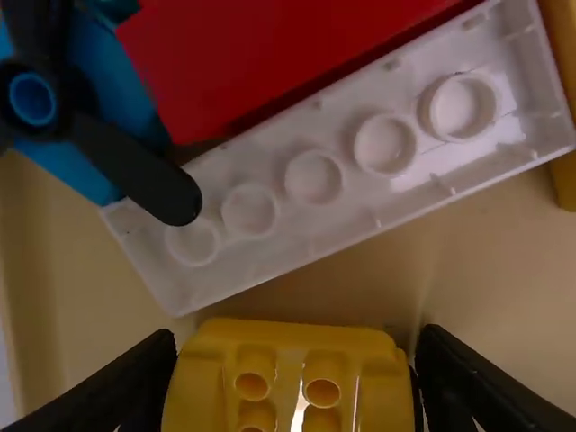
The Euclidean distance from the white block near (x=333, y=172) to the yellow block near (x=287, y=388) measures 2.0 in.
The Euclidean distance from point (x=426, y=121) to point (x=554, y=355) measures 3.0 in.
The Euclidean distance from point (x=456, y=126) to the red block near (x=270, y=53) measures 1.6 in.
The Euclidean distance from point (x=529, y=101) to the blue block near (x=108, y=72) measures 3.1 in.
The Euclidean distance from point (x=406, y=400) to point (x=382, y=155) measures 2.0 in.
